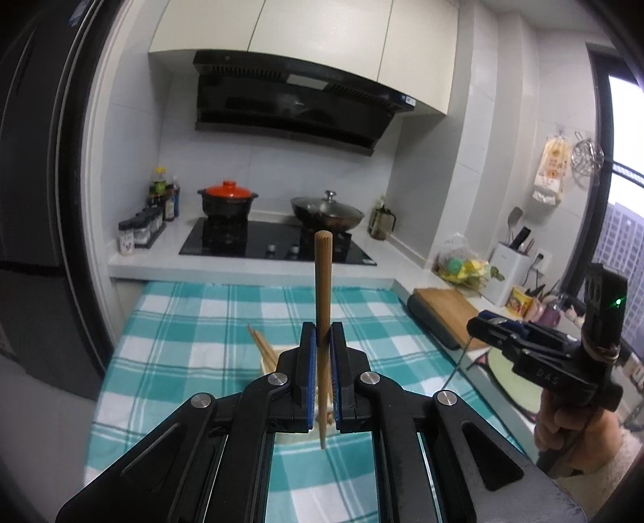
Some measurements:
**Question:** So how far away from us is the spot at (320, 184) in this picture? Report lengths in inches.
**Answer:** 49.7

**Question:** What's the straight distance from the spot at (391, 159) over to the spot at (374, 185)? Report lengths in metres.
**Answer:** 0.191

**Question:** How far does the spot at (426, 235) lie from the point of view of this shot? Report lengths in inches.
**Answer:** 41.6

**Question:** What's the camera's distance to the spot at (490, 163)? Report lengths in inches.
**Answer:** 33.9

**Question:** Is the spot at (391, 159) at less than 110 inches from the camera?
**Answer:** Yes.

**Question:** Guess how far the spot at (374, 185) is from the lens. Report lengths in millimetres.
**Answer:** 1339

